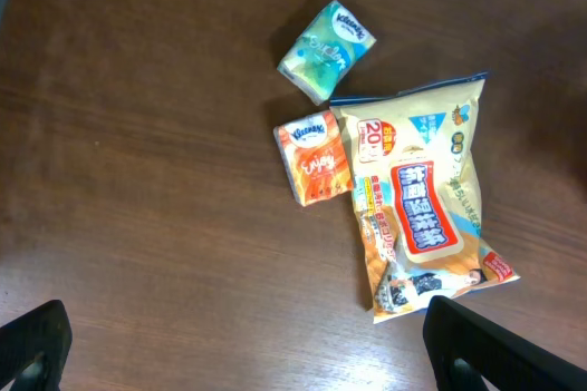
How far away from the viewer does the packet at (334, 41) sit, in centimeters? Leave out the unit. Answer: 31.4
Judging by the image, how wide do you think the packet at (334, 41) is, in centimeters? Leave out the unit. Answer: 5.0
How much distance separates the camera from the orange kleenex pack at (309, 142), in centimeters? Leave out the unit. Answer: 31.9
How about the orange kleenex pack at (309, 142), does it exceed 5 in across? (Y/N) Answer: N
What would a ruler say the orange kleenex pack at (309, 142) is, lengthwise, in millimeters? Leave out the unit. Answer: 76
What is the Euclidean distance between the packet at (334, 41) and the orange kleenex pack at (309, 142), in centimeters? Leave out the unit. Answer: 9.0
